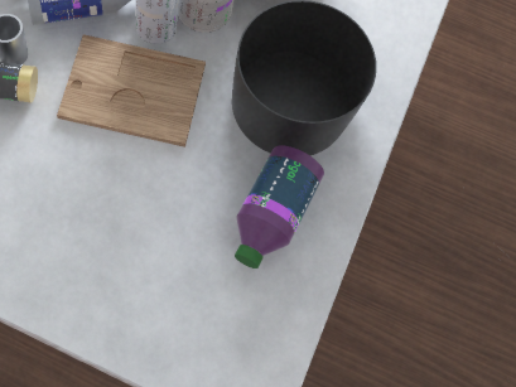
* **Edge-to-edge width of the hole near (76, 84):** 1.3 cm
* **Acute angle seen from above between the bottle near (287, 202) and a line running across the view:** 63°
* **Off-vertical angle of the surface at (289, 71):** 90°
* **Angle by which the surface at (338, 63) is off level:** 87°
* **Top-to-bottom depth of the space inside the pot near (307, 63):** 11.0 cm
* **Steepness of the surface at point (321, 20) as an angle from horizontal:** 88°
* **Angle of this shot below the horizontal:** 69°
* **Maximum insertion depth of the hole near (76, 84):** 0.4 cm
